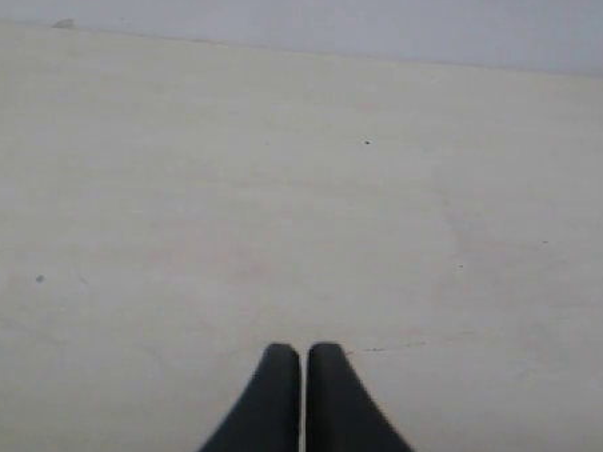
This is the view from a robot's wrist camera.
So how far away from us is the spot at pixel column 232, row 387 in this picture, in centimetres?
31.4

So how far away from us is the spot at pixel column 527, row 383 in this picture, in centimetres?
33.3

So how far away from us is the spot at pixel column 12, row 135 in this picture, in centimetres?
47.7

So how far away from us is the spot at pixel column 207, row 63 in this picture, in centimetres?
60.3

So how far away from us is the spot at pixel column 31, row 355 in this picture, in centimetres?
31.9

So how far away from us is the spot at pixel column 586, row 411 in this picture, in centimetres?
32.2

